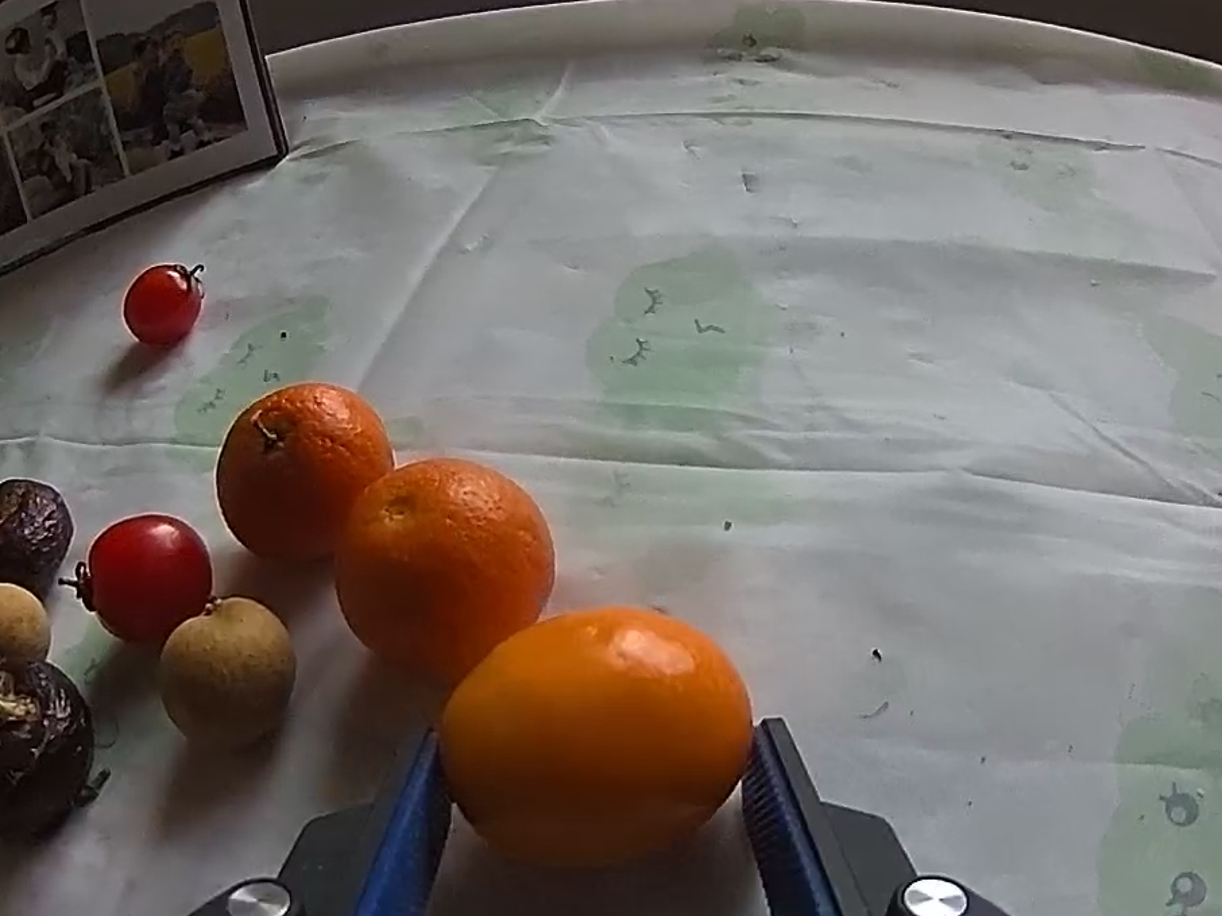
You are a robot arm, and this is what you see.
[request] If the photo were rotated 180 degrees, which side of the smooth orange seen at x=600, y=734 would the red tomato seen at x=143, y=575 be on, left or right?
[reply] Right.
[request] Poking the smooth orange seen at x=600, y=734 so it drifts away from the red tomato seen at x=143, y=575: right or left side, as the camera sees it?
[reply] Left.
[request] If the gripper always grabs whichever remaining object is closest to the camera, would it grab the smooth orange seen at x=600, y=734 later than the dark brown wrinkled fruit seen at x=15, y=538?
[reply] No.
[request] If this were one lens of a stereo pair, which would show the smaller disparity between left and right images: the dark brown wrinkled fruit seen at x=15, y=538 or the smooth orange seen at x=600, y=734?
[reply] The dark brown wrinkled fruit.
